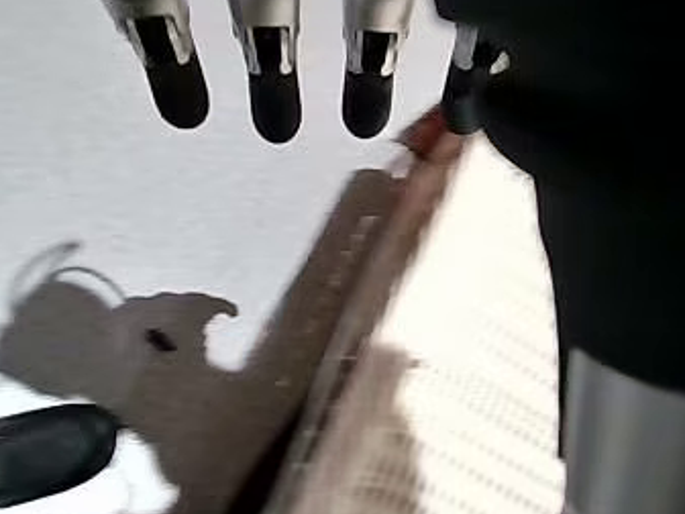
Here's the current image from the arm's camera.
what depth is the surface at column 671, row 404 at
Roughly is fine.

The depth is 3 in.

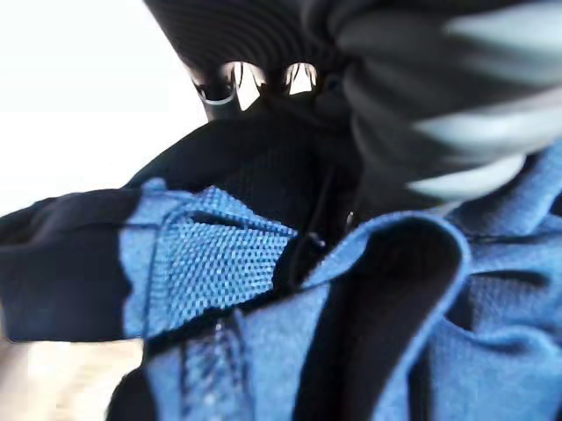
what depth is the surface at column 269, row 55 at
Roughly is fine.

The depth is 3 in.

